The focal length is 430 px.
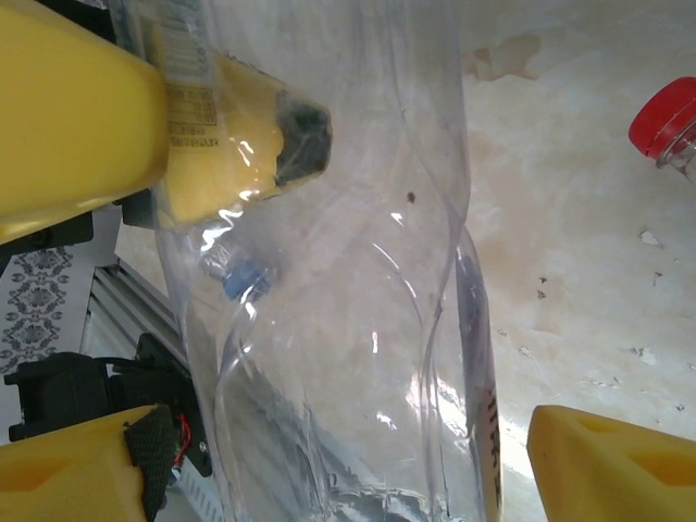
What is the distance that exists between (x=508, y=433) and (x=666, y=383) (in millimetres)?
80

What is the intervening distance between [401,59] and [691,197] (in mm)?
179

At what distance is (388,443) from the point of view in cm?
27.9

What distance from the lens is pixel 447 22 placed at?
274mm

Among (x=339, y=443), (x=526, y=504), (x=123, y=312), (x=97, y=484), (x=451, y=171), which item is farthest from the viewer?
(x=123, y=312)

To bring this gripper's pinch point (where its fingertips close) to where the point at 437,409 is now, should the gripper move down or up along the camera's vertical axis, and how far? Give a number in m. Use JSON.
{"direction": "down", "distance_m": 0.051}

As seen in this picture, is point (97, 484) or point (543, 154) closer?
point (97, 484)

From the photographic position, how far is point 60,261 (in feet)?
2.07

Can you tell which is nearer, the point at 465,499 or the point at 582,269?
the point at 582,269

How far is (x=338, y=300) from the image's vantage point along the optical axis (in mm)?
298

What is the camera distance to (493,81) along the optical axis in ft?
0.82

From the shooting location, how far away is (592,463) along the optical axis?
0.07m

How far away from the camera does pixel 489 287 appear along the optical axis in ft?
0.81

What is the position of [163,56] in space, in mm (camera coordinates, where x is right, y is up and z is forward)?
(-33, 37, 76)

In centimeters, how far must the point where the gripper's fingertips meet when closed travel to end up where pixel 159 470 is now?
4.1

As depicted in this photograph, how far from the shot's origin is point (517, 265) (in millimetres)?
236

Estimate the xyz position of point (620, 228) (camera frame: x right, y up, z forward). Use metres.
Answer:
(0.131, 0.018, 0.204)

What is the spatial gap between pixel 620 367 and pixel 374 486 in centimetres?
16.8

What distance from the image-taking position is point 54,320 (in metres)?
0.65

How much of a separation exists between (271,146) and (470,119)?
0.19 meters

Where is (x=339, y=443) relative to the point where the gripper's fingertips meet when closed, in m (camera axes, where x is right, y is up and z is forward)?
(-0.007, -0.092, 0.214)

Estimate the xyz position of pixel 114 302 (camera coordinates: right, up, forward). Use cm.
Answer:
(-33.6, -5.4, 61.1)

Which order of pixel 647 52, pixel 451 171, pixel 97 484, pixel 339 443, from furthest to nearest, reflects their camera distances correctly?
pixel 339 443 > pixel 451 171 > pixel 647 52 > pixel 97 484

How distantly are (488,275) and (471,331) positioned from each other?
1.33 inches

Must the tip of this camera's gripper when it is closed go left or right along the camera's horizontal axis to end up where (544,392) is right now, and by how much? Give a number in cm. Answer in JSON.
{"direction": "right", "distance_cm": 10.2}

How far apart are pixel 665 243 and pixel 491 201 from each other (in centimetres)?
8.7
